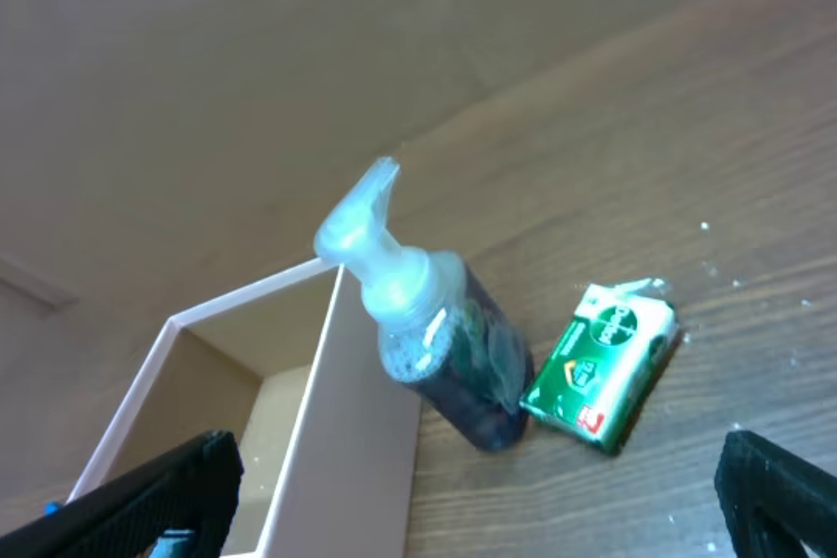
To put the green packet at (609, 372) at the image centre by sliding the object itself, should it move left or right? left
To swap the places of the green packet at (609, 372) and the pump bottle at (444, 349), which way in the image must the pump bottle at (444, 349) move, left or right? right
